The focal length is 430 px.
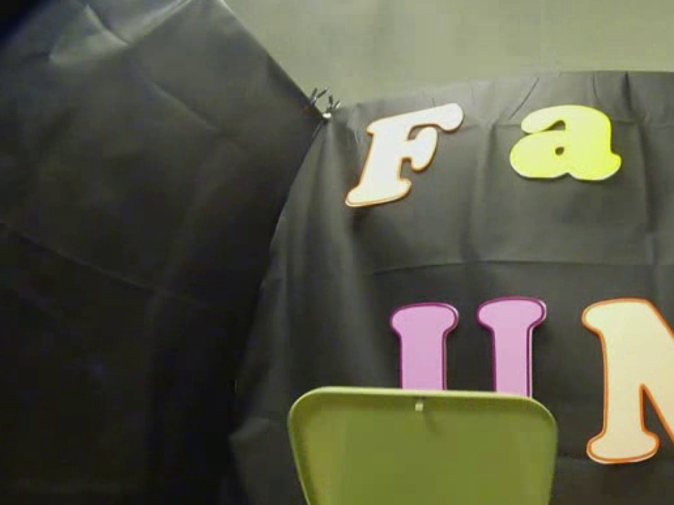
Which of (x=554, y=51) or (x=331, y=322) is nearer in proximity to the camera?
(x=331, y=322)

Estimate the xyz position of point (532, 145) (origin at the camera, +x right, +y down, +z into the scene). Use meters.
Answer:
(0.382, -0.270, 0.785)

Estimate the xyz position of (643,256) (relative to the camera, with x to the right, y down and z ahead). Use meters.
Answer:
(0.494, -0.010, 0.552)

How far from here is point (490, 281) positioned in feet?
2.249

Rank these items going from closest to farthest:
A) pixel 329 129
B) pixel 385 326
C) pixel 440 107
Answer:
pixel 385 326 < pixel 440 107 < pixel 329 129

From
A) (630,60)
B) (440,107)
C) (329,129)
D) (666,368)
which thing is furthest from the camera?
(630,60)

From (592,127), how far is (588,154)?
0.091 m

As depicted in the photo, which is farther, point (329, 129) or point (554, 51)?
point (554, 51)

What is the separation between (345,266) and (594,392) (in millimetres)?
581

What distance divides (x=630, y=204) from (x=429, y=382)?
52.4 centimetres

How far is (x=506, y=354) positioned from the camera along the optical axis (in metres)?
0.609

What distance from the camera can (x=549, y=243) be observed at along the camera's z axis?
65.8 cm

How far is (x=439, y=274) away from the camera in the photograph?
75.6 centimetres

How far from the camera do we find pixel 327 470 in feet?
0.939

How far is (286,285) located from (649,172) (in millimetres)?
822

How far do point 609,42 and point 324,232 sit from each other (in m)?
1.587

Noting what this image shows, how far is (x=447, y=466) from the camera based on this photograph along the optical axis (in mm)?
247

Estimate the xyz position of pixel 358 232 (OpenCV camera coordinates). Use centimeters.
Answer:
(4.6, -4.8, 92.8)

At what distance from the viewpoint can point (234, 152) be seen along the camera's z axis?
2.933 ft

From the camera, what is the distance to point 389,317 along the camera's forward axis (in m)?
0.788

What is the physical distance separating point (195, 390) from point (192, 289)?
21.8 cm

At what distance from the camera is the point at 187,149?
771 millimetres

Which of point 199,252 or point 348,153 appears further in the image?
point 348,153
